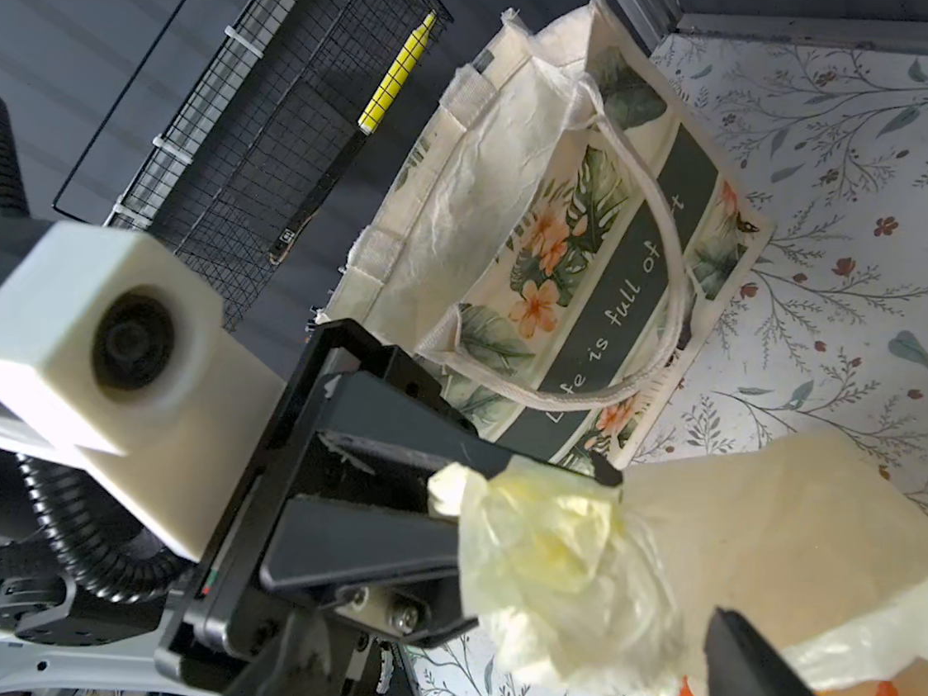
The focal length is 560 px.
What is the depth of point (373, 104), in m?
0.502
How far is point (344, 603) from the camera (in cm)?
13.8
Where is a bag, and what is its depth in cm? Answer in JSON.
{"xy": [557, 249], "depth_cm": 38.7}
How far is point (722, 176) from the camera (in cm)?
45.1
